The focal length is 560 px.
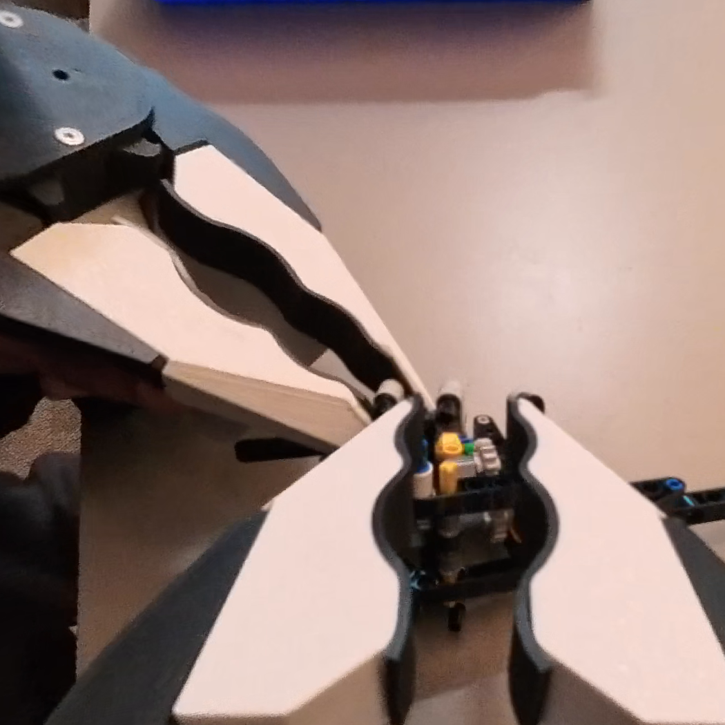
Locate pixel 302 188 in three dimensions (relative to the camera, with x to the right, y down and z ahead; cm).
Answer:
(-2.5, -8.3, 31.0)

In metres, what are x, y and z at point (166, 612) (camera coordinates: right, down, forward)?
(-0.026, 0.035, 0.078)

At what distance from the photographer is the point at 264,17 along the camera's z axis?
15.20 inches

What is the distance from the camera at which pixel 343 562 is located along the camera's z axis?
8.2 centimetres

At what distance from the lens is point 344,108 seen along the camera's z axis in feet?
1.098

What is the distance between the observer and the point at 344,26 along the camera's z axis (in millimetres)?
370

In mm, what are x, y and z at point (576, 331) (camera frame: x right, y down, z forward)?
(95, -12, 236)

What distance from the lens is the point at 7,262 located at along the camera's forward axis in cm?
14.6

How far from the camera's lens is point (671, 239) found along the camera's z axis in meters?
0.250

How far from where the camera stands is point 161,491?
23.7 cm

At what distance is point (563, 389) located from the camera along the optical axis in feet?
0.731

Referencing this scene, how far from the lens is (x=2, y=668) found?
26.0cm
